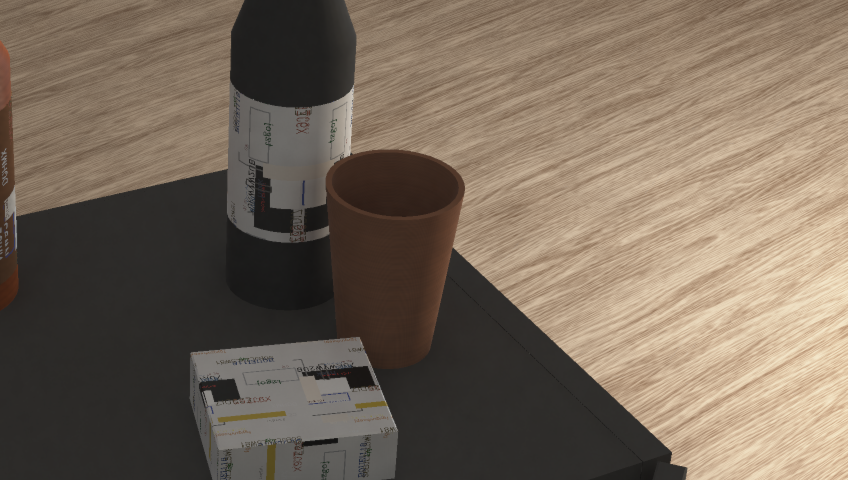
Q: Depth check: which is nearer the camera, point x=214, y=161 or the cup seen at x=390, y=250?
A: the cup seen at x=390, y=250
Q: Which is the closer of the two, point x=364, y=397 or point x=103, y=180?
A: point x=364, y=397
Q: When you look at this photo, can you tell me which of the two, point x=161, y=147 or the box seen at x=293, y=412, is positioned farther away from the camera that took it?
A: point x=161, y=147
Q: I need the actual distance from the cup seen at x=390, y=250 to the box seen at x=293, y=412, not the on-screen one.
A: 91 mm
